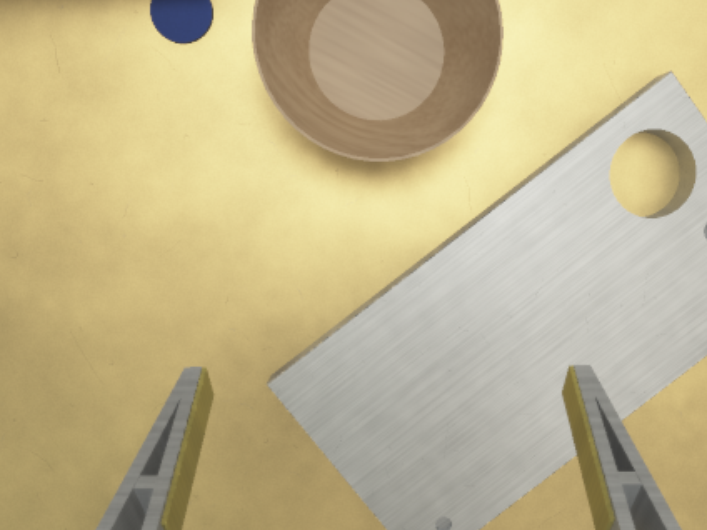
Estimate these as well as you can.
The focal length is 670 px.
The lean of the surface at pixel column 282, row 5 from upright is 31°.
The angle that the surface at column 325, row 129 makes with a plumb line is 30°.
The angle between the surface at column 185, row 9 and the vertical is 90°.
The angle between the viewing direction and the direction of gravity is 6°.
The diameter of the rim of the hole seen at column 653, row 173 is 4 cm.
